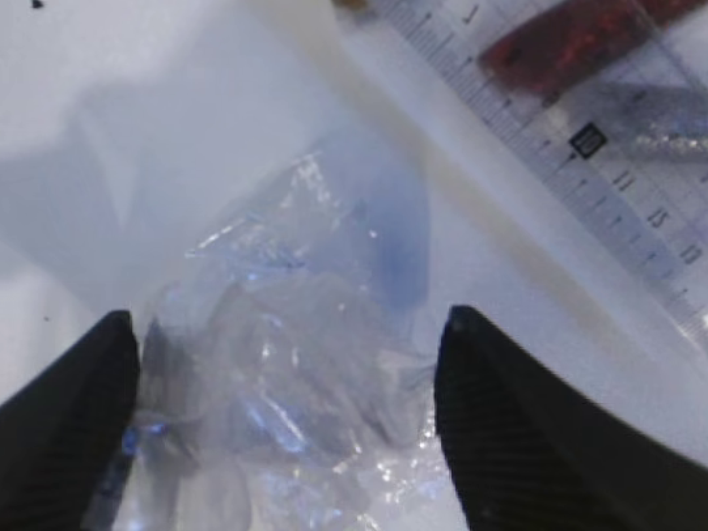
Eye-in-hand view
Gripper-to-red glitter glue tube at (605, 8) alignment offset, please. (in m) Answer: The move is 0.054 m right and 0.056 m up.
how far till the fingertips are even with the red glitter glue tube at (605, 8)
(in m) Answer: Looks like 0.011 m.
